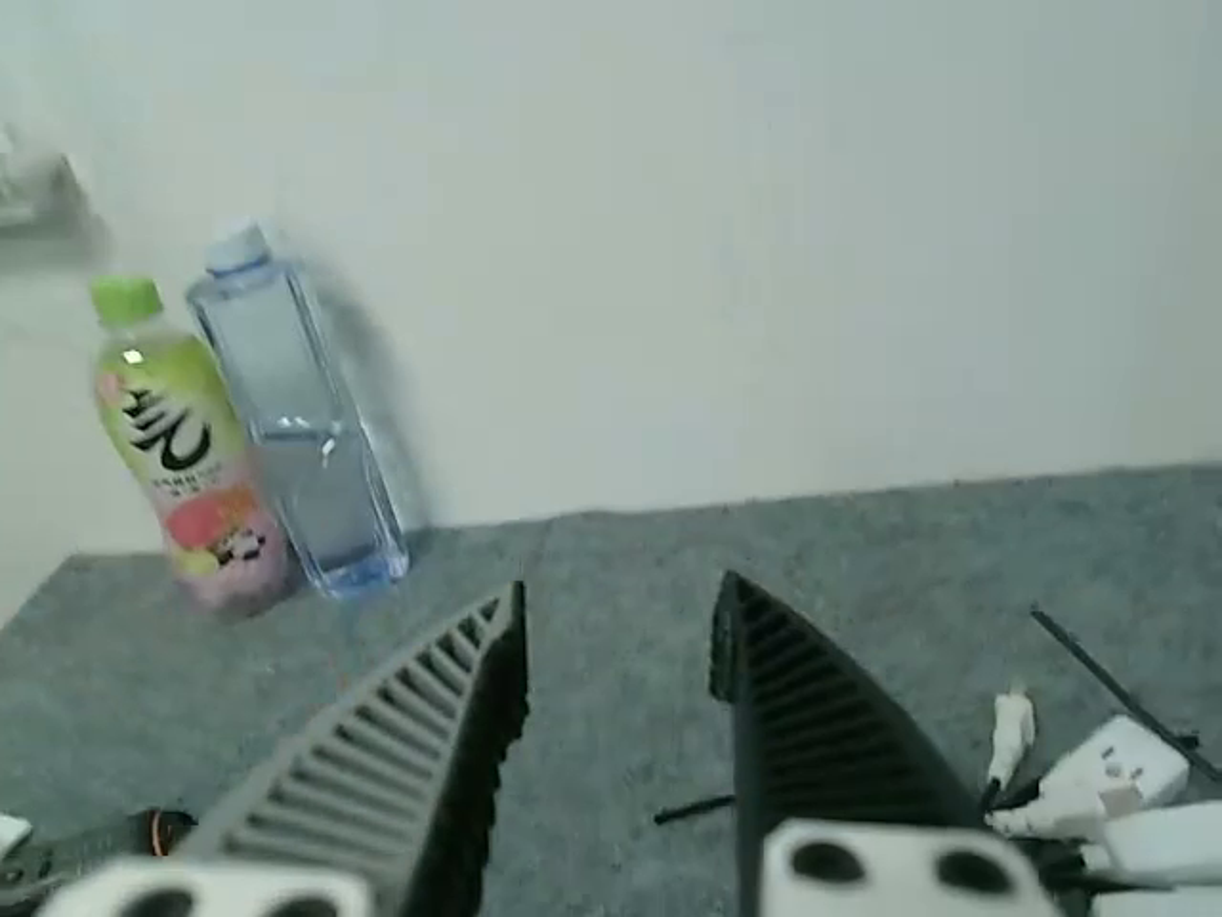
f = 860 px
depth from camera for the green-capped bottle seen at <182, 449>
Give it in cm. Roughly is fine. about 48 centimeters
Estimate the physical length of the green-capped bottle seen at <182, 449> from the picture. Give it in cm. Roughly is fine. about 21 centimeters
